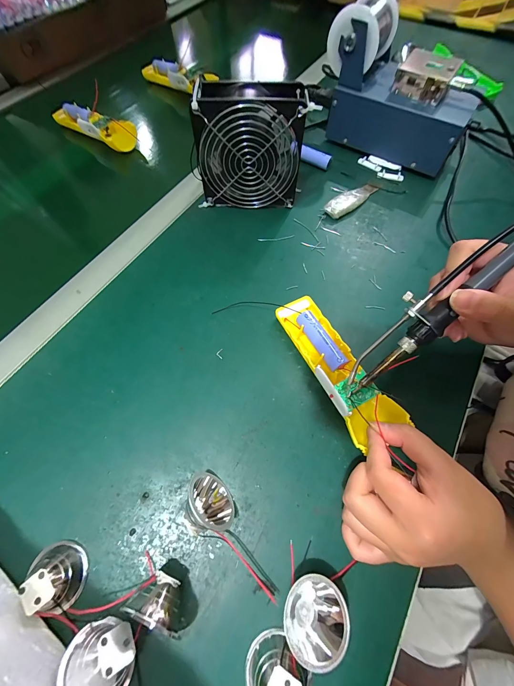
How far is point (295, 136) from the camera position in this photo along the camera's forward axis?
29.5cm

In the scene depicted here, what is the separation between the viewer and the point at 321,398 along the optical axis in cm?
26.8

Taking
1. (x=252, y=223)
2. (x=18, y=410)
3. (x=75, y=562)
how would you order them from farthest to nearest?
(x=252, y=223) > (x=18, y=410) > (x=75, y=562)

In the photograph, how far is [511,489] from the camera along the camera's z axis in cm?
21.9

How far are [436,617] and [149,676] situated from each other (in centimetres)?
27.0

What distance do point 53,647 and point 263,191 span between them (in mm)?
460

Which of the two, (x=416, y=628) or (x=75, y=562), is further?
(x=416, y=628)

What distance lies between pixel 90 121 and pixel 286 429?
0.548 m

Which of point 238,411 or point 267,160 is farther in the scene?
point 267,160

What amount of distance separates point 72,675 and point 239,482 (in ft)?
0.481

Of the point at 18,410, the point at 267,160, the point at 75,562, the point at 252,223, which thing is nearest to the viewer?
the point at 75,562

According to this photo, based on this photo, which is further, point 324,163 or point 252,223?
point 324,163

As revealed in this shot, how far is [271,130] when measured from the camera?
28.8 centimetres

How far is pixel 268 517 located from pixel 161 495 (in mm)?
93

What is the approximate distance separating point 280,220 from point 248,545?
1.187 feet

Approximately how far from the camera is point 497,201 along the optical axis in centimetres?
37.3

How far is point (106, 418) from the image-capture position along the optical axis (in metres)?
0.258

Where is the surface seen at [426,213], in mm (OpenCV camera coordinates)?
(230, -176, 370)

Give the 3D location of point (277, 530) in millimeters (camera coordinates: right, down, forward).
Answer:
(17, 154, 223)

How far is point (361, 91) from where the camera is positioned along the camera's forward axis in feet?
1.194

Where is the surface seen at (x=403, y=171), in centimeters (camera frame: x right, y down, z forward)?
(21.5, -25.3, 40.0)

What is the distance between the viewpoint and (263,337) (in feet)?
0.976

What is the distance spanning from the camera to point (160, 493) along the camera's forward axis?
0.233 meters
